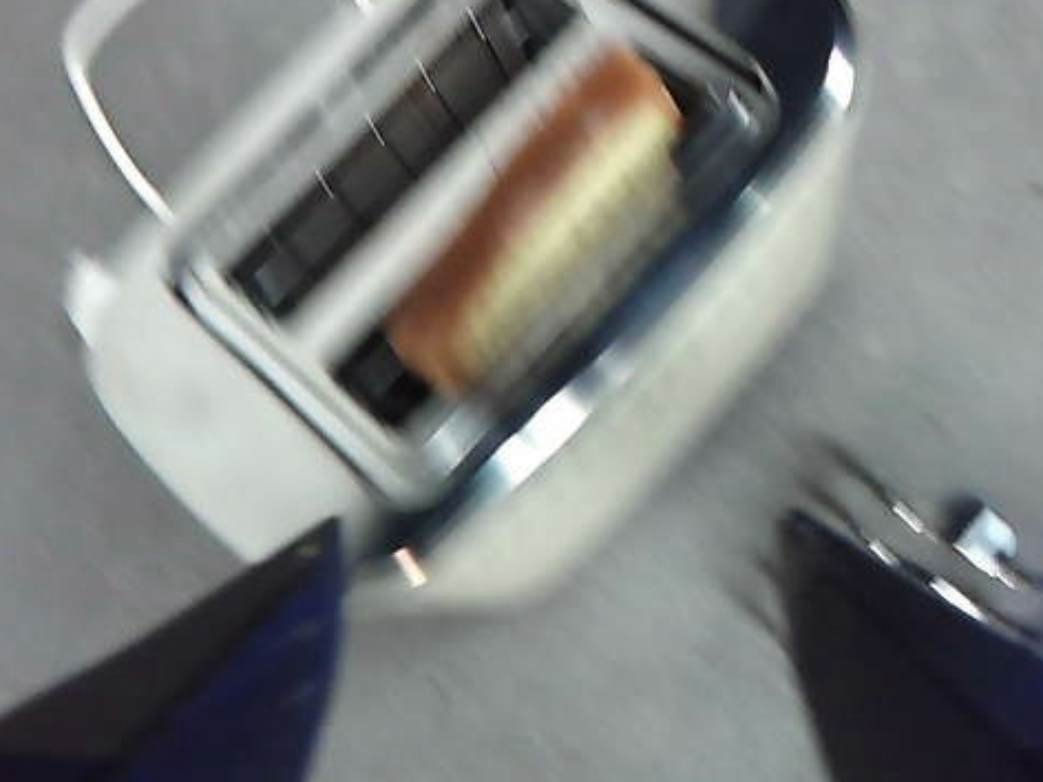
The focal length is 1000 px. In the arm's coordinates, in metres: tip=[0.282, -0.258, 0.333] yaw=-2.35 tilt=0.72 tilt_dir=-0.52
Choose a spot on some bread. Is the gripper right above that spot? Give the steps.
Bread: pixel (549, 244)
Going straight down, the gripper lands at: (733, 641)
Gap right in the image: about -0.032 m
Gap up in the image: about 0.102 m
Image right, in the arm's axes = (cos(yaw), sin(yaw)) = (cos(-2.35), sin(-2.35)) = (-0.703, -0.711)
Image up, in the arm's axes = (-sin(yaw), cos(yaw)) = (0.711, -0.703)
Move = gap right * image right + gap up * image up = -0.032 * (-0.703, -0.711) + 0.102 * (0.711, -0.703) = (0.095, -0.049) m
New position = tip + move = (0.282, -0.258) + (0.095, -0.049) = (0.377, -0.307) m
Distance to move = sqrt(0.095^2 + (-0.049)^2) = 0.107 m
Lined up (within 0.02 m)? 0.107 >= 0.02, so no
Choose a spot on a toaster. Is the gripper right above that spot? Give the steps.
Toaster: pixel (244, 365)
Going straight down, the gripper lands at: (733, 641)
Gap right in the image: about -0.130 m
Gap up in the image: about 0.076 m
Image right, in the arm's axes = (cos(yaw), sin(yaw)) = (cos(-2.35), sin(-2.35)) = (-0.703, -0.711)
Image up, in the arm's axes = (-sin(yaw), cos(yaw)) = (0.711, -0.703)
Move = gap right * image right + gap up * image up = -0.130 * (-0.703, -0.711) + 0.076 * (0.711, -0.703) = (0.145, 0.039) m
New position = tip + move = (0.282, -0.258) + (0.145, 0.039) = (0.427, -0.219) m
Distance to move = sqrt(0.145^2 + 0.039^2) = 0.150 m
Lined up (within 0.02 m)? 0.150 >= 0.02, so no
